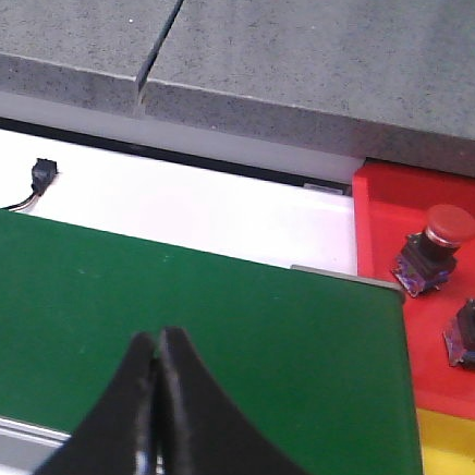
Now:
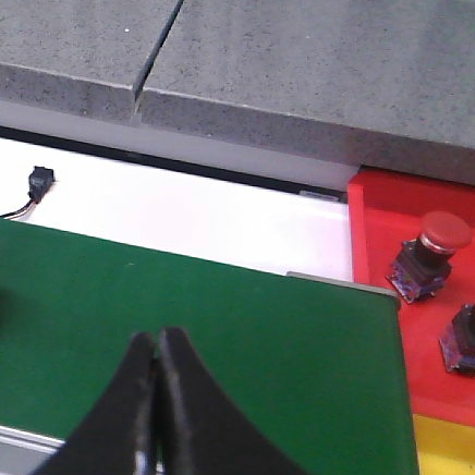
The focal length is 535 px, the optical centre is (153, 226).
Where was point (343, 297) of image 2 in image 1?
[347, 291]
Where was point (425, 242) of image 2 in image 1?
[430, 235]
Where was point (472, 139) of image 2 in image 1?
out of view
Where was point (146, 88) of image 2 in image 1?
[150, 79]
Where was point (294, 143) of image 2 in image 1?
[299, 135]
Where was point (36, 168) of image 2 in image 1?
[39, 160]
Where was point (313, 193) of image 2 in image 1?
[317, 186]
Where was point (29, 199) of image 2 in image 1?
[33, 192]
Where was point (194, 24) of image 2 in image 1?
[198, 14]
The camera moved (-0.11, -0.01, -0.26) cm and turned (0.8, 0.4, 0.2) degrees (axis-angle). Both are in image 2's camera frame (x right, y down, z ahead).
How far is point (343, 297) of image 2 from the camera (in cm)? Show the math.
Match in image 1: (347, 291)
Lens distortion: small
Corrected for the turn = (347, 291) rotated by (-0.8, -0.4, -0.2) degrees = (343, 298)
Parallax in y = 298 - 297 = 1 px, too small to triangulate
Estimated depth ≈ 36.5 cm
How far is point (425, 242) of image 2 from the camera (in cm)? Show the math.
Match in image 1: (430, 235)
Lens distortion: small
Corrected for the turn = (430, 235) rotated by (-0.8, -0.4, -0.2) degrees = (425, 241)
Parallax in y = 241 - 242 = -1 px, too small to triangulate
Estimated depth ≈ 41.5 cm
